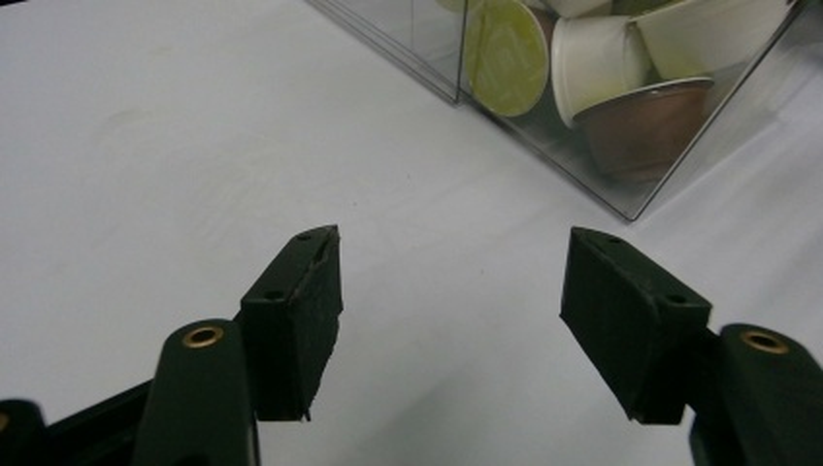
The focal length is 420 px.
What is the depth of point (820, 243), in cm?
23.1
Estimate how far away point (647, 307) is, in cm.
7.3
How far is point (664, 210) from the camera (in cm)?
23.9
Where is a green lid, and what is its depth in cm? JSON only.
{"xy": [505, 53], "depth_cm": 23.8}
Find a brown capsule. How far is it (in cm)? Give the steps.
Pixel: (645, 121)
Opposite edges: (593, 152), (704, 115)
Apparent span = sqrt((704 - 593)**2 + (152 - 115)**2) = 117 px
Actual span ~ 5.3 cm
Distance from the camera = focal length * actual span / apparent span = 420 * 5.3 / 117 = 19.0 cm
